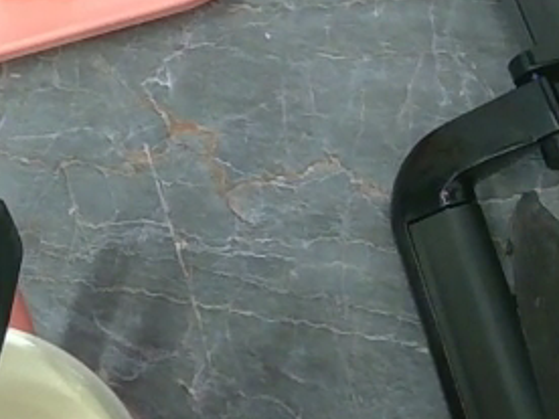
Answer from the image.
The distance between the lens and pixel 39,49 is 288 mm.
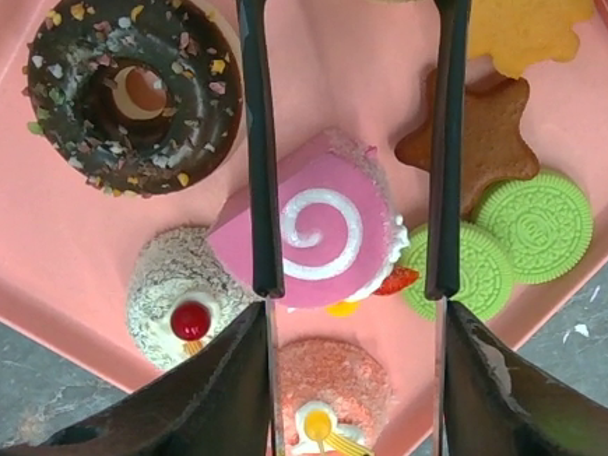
The distance between the lens and pixel 83,157 is 195 mm.
